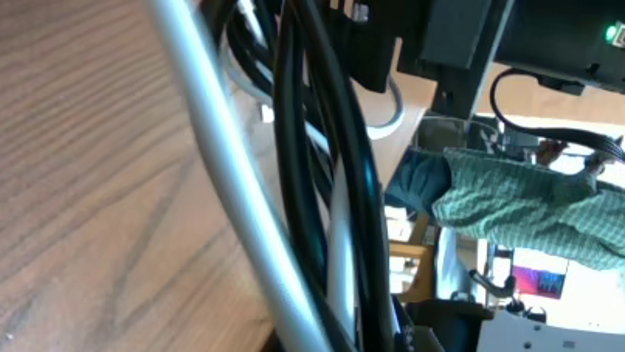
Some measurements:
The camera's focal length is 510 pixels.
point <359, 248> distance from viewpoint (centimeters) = 8.0
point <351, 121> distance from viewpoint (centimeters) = 8.7
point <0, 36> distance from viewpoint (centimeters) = 19.2
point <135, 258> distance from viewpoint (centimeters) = 26.8
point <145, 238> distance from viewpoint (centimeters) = 27.2
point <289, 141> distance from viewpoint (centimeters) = 9.2
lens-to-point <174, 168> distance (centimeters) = 28.6
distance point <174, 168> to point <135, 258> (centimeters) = 5.1
